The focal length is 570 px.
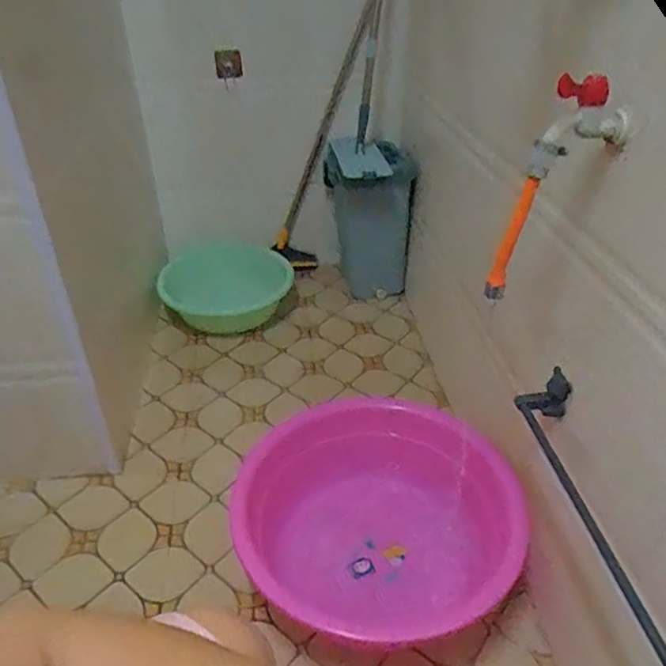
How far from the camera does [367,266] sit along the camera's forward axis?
1.583 metres

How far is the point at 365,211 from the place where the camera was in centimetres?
153.7

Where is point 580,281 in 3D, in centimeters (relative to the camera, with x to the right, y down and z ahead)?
(31.3, -6.6, 72.2)

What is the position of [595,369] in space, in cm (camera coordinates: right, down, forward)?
(33.2, 4.7, 72.3)

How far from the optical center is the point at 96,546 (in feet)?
3.279

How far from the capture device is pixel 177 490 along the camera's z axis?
3.655 feet

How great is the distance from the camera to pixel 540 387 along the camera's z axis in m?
0.803

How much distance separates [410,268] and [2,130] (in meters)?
1.056

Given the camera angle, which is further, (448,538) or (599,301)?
(448,538)

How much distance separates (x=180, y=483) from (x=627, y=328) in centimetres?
84.4

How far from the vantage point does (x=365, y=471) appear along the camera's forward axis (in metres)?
1.035

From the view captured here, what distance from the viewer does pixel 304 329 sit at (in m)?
1.473

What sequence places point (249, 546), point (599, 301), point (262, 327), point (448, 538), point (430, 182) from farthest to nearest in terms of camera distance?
point (262, 327) → point (430, 182) → point (448, 538) → point (249, 546) → point (599, 301)

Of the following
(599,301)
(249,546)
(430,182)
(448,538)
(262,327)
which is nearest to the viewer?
(599,301)

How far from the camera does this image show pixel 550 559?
87.5 centimetres

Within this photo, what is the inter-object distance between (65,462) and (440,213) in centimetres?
97.1

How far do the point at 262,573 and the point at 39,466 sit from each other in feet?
1.820

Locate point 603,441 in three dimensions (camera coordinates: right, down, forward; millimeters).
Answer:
(332, 133, 698)

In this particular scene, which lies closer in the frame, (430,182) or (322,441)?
(322,441)

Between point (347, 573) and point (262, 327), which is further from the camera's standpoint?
point (262, 327)

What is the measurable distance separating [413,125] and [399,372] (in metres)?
0.623

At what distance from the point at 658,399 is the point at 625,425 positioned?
6.0 centimetres

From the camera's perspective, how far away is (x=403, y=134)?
1.439 meters
